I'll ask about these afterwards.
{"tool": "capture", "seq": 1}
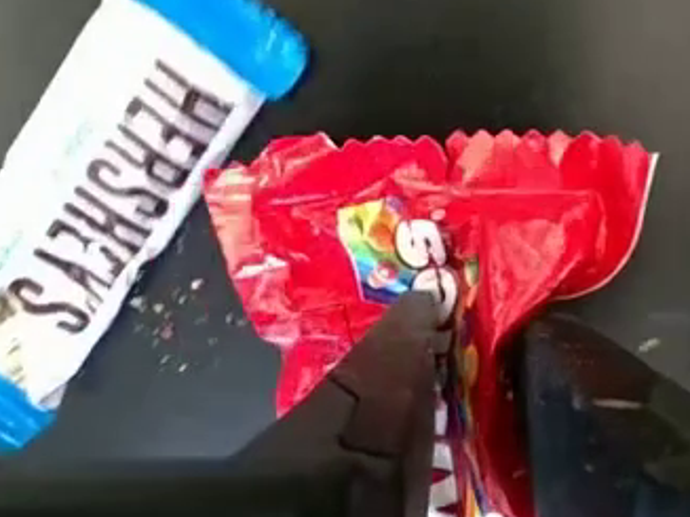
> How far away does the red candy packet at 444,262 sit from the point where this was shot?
4.0 inches
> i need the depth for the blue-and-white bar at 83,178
4.7 inches
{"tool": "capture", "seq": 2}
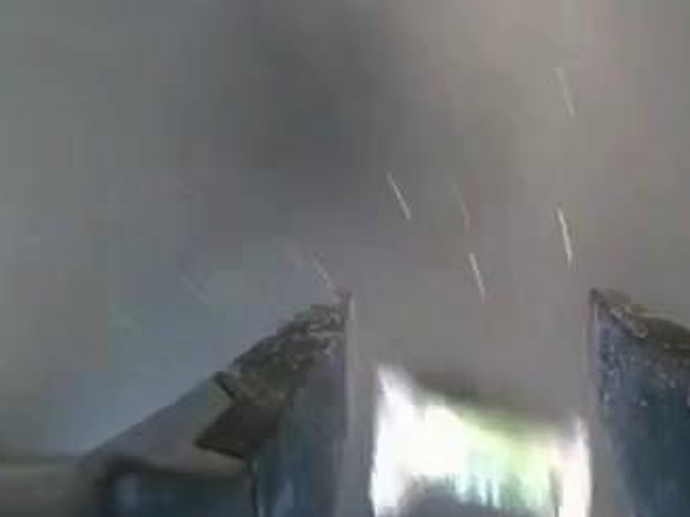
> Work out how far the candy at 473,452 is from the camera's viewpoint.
9.1 inches
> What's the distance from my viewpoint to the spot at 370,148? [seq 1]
4.1 inches
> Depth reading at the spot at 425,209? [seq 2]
8.3 inches
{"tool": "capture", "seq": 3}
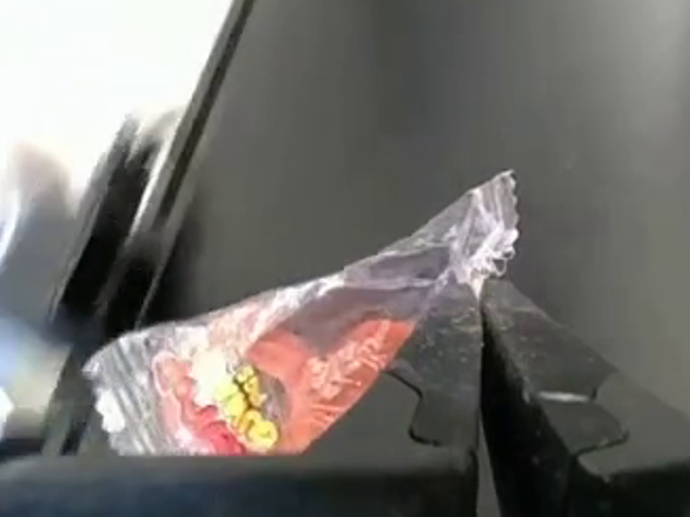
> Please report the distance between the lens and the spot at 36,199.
9.7 inches
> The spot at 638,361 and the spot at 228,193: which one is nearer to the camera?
The spot at 638,361
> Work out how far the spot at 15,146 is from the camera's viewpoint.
13.2 inches
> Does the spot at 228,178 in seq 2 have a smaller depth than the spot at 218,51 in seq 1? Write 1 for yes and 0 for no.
0
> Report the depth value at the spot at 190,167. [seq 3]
12.1 inches
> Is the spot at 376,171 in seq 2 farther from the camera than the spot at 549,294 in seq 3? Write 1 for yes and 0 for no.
0
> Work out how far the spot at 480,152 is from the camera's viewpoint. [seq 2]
8.1 inches
